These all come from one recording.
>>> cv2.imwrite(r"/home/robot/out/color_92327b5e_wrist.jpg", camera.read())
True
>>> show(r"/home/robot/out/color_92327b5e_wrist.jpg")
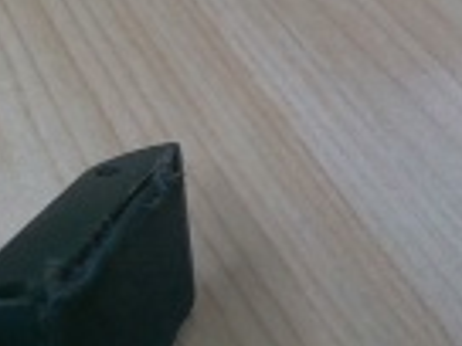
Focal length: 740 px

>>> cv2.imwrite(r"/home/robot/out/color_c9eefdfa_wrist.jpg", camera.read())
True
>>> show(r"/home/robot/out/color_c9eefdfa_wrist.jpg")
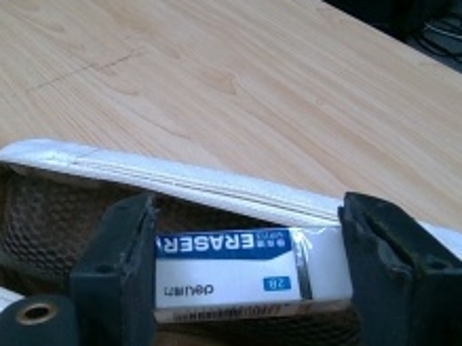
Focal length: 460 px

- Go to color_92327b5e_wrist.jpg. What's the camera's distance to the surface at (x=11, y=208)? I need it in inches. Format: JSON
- {"result_in": 4.7}
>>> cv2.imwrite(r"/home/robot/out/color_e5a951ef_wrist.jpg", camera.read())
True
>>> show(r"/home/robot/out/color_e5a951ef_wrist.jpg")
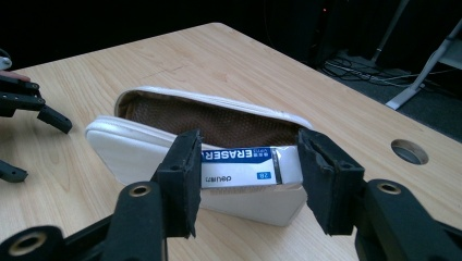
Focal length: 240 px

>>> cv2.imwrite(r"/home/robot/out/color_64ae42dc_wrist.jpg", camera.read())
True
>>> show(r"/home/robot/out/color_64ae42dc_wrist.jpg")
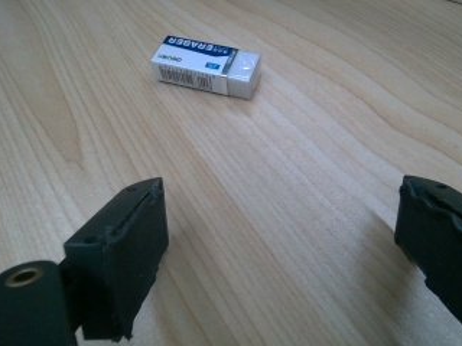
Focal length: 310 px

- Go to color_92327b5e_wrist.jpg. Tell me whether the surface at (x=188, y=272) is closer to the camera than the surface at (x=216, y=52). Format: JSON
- {"result": true}
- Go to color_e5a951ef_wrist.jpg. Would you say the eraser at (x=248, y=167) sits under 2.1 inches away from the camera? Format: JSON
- {"result": false}
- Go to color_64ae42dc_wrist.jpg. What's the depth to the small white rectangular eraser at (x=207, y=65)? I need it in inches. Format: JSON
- {"result_in": 5.0}
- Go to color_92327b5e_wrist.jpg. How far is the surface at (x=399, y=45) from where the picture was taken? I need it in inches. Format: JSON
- {"result_in": 4.7}
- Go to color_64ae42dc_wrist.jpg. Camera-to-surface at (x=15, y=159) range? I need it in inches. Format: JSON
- {"result_in": 4.9}
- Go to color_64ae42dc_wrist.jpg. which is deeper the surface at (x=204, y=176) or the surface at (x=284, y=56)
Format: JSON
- {"result": "surface at (x=284, y=56)"}
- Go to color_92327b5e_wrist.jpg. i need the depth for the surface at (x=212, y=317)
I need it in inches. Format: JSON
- {"result_in": 4.2}
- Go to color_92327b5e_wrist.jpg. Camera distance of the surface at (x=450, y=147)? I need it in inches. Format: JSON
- {"result_in": 4.3}
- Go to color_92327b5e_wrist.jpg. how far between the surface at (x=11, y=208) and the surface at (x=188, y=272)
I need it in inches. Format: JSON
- {"result_in": 1.3}
